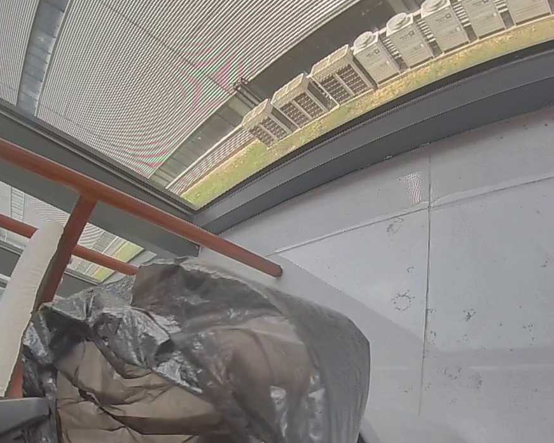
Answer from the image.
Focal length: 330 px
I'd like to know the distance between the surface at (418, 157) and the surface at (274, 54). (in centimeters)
Around 30.6 centimeters

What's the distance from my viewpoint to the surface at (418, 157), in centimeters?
Around 54.0 centimeters

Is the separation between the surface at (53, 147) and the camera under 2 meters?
Yes

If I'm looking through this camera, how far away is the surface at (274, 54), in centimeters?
Around 58.0 centimeters

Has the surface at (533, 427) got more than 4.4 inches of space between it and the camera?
Yes

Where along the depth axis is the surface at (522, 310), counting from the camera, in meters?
Around 0.287 meters

